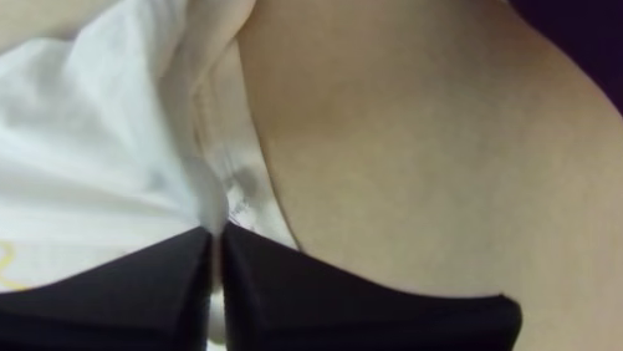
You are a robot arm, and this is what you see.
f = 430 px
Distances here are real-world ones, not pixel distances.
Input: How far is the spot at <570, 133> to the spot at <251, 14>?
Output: 166 millimeters
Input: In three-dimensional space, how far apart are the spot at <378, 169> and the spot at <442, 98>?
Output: 41 millimeters
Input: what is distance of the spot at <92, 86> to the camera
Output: 149 millimeters
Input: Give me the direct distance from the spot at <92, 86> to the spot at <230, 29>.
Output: 60 millimeters
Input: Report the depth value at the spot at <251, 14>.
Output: 164 millimeters
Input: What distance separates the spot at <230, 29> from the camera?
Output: 159 millimeters
